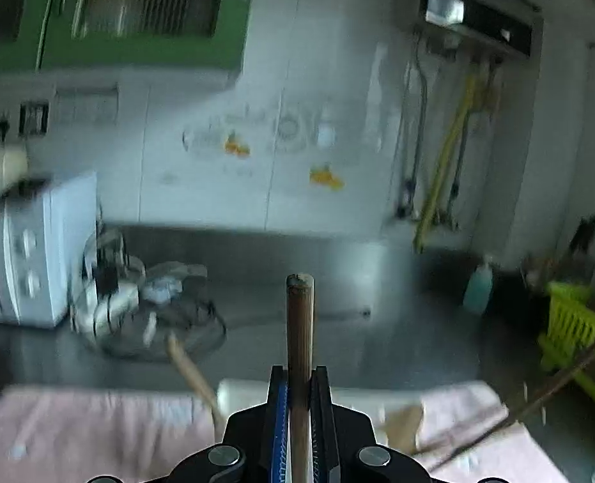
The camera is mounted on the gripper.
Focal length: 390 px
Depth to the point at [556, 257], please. 1.032 m
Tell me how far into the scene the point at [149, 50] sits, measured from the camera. 0.564 m
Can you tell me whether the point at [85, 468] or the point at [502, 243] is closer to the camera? The point at [85, 468]
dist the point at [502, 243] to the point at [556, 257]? 0.217 m
